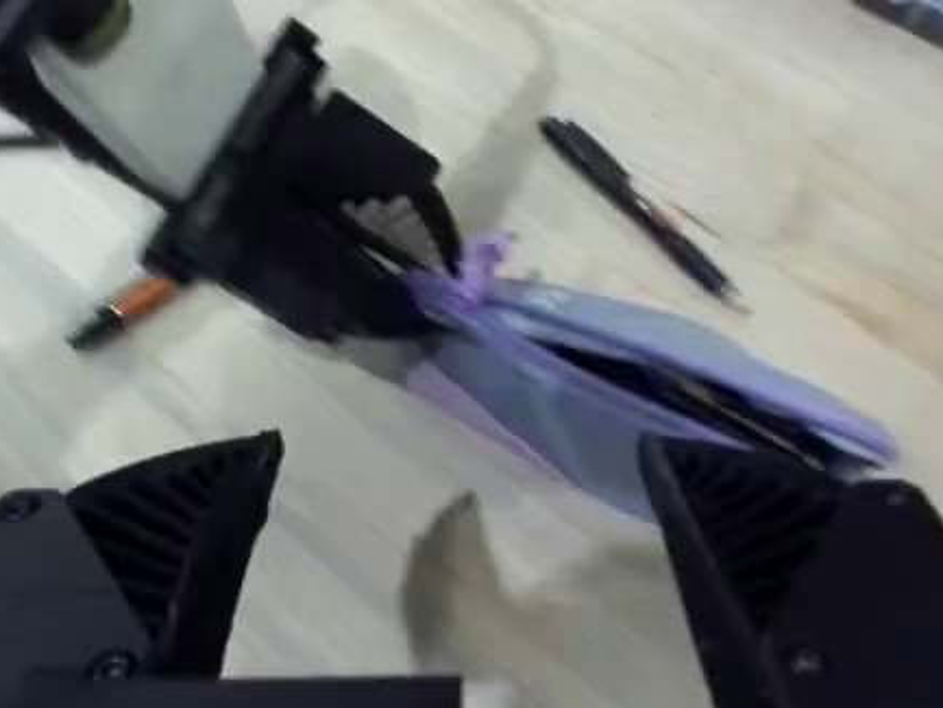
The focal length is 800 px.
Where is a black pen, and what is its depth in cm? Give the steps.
Location: (580, 149)
Edge pixels: (547, 119), (737, 296)
Size in the image = √((737 - 547)² + (296 - 119)²) = 260 px
True size ≈ 13.1 cm
Distance = focal length × true size / size in the image = 800 × 13.1 / 260 = 40.3 cm
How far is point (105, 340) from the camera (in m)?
0.45
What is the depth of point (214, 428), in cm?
42.4
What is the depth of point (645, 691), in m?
0.36
